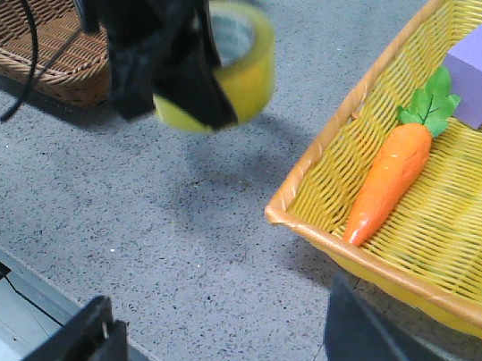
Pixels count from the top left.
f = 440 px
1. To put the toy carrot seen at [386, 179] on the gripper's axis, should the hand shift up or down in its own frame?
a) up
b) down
b)
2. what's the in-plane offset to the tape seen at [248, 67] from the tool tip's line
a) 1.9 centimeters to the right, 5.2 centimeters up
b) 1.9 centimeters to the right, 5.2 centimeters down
a)
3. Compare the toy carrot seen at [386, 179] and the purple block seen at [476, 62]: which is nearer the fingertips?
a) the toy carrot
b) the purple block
a)
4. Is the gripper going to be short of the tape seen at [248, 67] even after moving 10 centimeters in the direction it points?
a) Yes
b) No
a)
